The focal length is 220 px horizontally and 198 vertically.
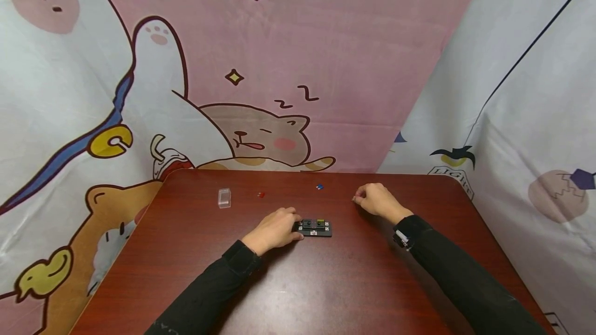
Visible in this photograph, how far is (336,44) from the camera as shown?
1.348 ft

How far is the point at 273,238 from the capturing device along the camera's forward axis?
1.545 feet

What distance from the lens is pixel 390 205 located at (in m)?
0.53

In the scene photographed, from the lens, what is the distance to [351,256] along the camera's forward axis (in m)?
0.56

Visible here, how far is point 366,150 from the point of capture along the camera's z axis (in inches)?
26.13

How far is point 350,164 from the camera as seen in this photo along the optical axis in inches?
28.72

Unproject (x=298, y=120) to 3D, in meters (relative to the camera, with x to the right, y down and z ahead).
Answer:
(-0.001, -0.141, 0.568)

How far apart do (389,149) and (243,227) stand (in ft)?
1.64

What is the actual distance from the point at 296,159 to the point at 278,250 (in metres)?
0.31

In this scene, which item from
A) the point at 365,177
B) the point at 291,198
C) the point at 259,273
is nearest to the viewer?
the point at 259,273

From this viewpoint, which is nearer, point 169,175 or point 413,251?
point 413,251

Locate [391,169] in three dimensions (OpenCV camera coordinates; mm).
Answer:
(317, 2, 744)

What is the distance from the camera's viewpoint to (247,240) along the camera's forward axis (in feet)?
1.51

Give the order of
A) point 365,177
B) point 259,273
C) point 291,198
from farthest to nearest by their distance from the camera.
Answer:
point 365,177, point 291,198, point 259,273

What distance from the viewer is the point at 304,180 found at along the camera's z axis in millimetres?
745

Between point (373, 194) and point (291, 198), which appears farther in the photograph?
point (291, 198)

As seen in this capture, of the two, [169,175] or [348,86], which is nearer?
[348,86]

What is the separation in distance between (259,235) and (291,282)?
160 mm

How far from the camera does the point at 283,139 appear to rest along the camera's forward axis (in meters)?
0.63

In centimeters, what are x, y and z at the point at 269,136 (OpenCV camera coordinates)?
(-8.7, -10.1, 62.5)

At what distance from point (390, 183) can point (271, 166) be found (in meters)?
0.42

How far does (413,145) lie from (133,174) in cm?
79.4

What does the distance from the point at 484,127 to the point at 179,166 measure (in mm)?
936
